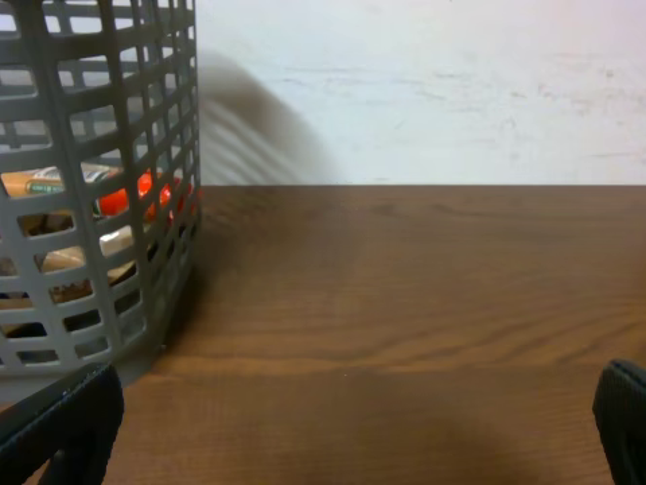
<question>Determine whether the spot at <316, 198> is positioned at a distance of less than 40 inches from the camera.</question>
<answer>Yes</answer>
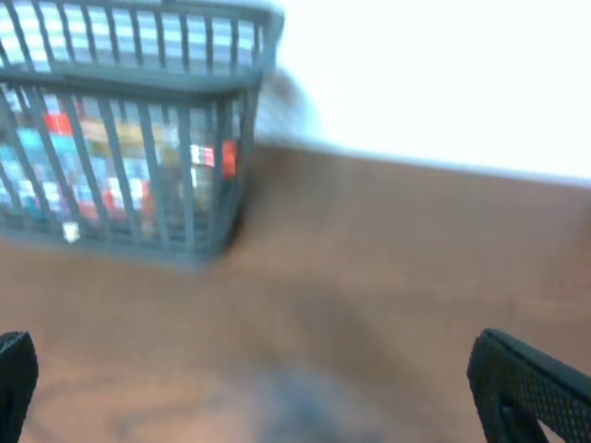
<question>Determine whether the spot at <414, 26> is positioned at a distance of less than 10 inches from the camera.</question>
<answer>No</answer>
